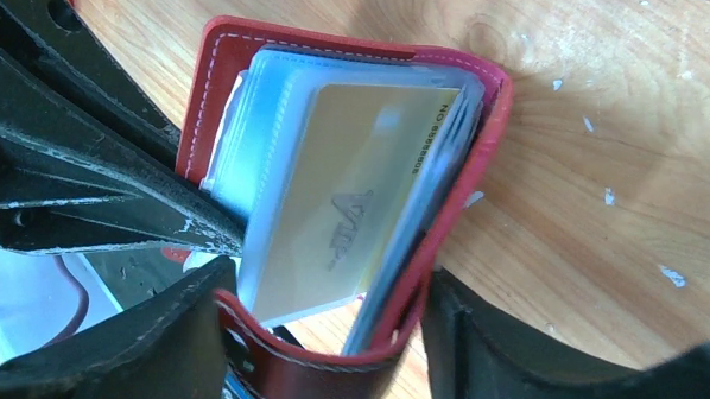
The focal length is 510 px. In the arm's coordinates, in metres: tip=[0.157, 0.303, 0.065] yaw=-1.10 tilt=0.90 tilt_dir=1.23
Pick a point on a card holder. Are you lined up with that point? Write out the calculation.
Card holder: pixel (322, 388)
Spot straight below the gripper: (327, 269)
Gap right in the picture ~ 0.027 m
Gap up in the picture ~ -0.013 m
Picture right, in the arm's axes = (cos(yaw), sin(yaw)) = (cos(-1.10), sin(-1.10)) = (0.454, -0.891)
Picture up, in the arm's axes = (-sin(yaw), cos(yaw)) = (0.891, 0.454)
Move = gap right * picture right + gap up * picture up = 0.027 * (0.454, -0.891) + (-0.013) * (0.891, 0.454) = (0.001, -0.030) m
Target = tip + move = (0.157, 0.303) + (0.001, -0.030) = (0.158, 0.273) m
Distance to move = sqrt(0.001**2 + (-0.030)**2) = 0.030 m
Lined up (within 0.02 m)? 0.030 >= 0.02, so no
